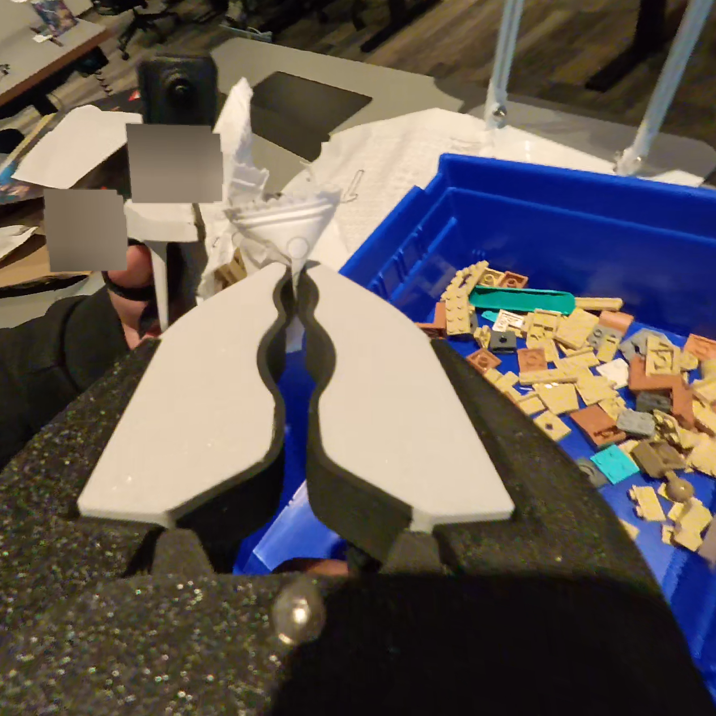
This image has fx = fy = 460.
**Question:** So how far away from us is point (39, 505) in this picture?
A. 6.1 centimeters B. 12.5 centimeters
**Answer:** A.

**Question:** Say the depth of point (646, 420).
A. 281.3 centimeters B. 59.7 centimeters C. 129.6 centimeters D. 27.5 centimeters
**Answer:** D.

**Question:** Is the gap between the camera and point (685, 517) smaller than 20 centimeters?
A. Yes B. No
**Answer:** B.

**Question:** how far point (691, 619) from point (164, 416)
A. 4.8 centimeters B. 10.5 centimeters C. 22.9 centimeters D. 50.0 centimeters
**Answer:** C.

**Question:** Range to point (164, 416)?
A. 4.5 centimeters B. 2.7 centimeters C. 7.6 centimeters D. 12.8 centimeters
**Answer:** C.

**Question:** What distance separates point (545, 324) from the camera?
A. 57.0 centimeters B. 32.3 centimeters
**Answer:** B.

